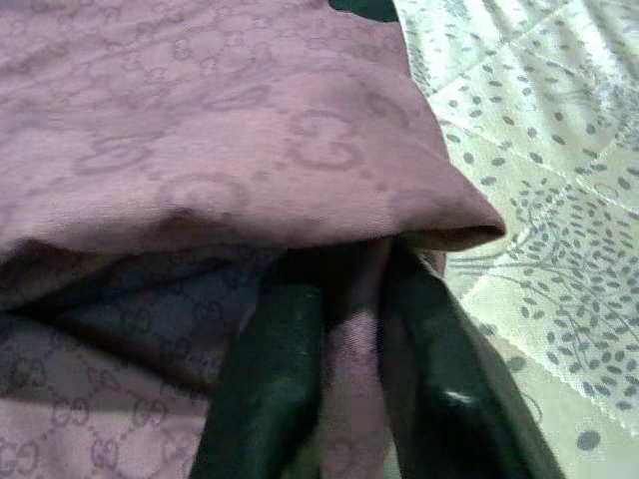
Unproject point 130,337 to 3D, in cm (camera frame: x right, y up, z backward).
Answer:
(-4.9, -2.7, -10.6)

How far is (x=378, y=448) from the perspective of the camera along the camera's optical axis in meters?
0.082

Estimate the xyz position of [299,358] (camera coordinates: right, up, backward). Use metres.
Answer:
(-0.003, -0.017, -0.057)

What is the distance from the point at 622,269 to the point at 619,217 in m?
0.031

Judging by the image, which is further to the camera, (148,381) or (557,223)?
(557,223)

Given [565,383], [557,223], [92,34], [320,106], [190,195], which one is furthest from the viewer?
[92,34]

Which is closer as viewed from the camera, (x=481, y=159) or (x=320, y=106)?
(x=320, y=106)

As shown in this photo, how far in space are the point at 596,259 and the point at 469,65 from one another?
0.154 m

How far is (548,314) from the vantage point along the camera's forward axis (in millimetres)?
159

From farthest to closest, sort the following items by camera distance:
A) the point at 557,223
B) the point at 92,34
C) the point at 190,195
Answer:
1. the point at 92,34
2. the point at 557,223
3. the point at 190,195

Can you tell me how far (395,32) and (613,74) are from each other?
13.8 cm

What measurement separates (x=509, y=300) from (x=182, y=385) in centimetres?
12.7

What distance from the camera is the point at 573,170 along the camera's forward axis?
0.208 m

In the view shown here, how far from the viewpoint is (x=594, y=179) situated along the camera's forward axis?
20.4cm

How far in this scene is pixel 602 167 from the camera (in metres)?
0.208

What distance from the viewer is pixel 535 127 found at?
0.229 m

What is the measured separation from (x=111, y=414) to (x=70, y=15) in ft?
0.929

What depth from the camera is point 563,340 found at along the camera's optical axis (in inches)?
6.02

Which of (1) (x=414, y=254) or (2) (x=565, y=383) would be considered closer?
(1) (x=414, y=254)

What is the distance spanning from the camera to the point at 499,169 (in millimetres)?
210

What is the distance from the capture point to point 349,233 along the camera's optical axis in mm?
65

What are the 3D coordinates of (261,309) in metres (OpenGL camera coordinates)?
(-0.009, -0.012, -0.066)

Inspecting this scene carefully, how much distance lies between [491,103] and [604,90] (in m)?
0.070
